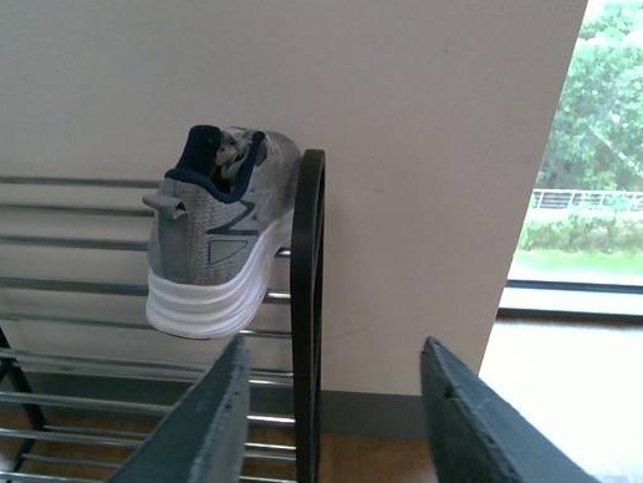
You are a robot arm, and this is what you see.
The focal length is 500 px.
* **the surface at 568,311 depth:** 1.248 m.
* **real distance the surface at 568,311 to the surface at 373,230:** 0.868 m.
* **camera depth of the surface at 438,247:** 0.613 m.
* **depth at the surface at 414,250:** 0.616 m.
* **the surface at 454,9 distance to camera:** 0.470 m.
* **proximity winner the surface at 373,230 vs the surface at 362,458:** The surface at 373,230.
